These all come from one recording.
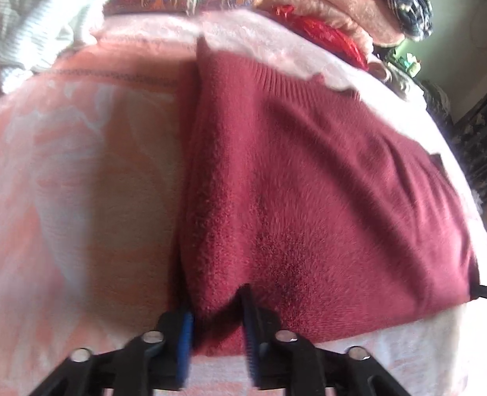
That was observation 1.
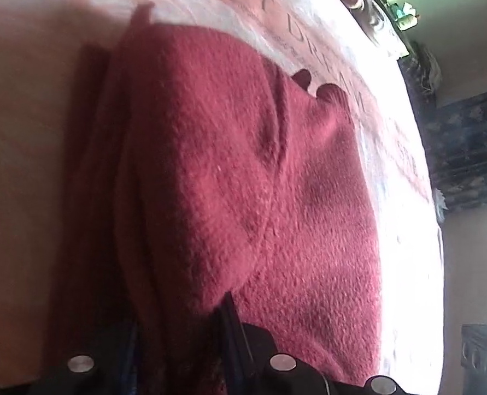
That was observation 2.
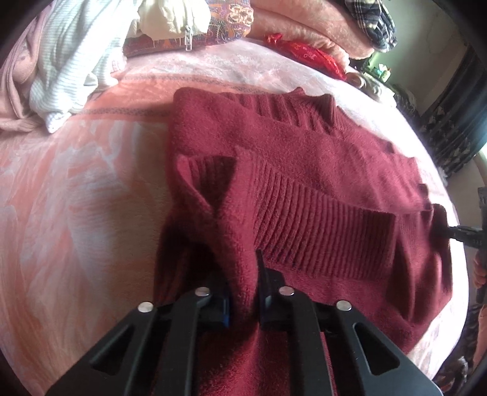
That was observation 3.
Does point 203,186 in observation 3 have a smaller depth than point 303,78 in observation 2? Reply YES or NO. YES
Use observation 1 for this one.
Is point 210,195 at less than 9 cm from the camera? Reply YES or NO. NO
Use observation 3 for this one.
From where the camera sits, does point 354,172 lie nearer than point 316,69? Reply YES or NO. YES
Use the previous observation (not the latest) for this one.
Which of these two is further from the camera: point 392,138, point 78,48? Point 392,138
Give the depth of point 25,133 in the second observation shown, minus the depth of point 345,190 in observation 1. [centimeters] -5.7 cm
